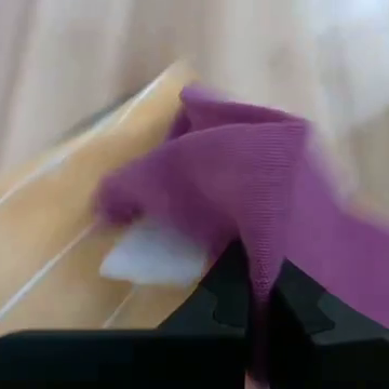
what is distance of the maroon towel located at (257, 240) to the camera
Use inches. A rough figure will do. 3
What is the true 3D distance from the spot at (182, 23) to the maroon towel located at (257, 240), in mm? 222
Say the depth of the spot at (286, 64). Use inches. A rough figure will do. 11
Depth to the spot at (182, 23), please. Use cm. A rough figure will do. 26
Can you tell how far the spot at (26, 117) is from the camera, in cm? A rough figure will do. 19
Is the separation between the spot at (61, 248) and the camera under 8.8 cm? No
